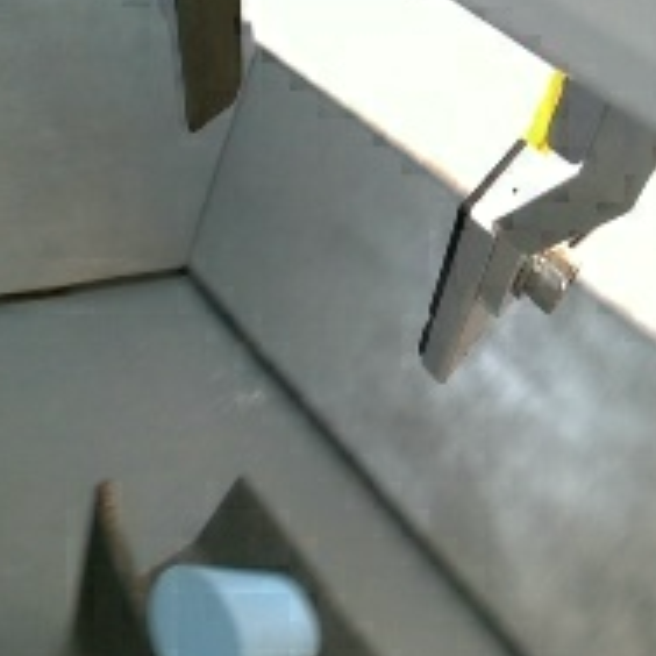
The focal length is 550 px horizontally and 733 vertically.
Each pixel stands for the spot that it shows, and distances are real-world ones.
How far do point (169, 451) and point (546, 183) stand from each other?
0.998 ft

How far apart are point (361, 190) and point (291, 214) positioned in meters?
0.067

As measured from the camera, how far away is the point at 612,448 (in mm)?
398

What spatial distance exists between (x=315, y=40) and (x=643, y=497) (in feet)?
1.561

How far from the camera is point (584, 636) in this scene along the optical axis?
36.0cm

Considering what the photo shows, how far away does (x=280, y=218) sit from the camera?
1.681 feet

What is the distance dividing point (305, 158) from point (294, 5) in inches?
7.97

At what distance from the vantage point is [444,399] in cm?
42.7

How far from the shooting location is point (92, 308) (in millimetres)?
425

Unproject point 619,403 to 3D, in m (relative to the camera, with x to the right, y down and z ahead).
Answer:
(0.207, 0.040, 0.409)

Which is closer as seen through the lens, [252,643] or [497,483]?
[252,643]

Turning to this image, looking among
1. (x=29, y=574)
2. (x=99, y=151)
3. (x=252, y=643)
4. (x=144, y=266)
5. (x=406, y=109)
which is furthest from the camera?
(x=406, y=109)

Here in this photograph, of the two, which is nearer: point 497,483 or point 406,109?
point 497,483

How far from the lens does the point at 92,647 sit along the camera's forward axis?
24.0cm

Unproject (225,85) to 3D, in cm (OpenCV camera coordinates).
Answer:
(-2.8, -4.9, 14.5)

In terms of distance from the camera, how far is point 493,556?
38.4 cm

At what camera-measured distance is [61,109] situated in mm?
420

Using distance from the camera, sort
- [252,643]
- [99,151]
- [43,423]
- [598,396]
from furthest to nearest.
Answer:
[99,151], [598,396], [43,423], [252,643]

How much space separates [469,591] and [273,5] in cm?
54.0

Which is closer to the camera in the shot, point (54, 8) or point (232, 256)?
point (54, 8)

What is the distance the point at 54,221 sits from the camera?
1.346 ft

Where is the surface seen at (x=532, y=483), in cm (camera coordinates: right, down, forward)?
(14.2, 8.2, 39.7)

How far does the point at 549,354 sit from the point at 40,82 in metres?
0.425
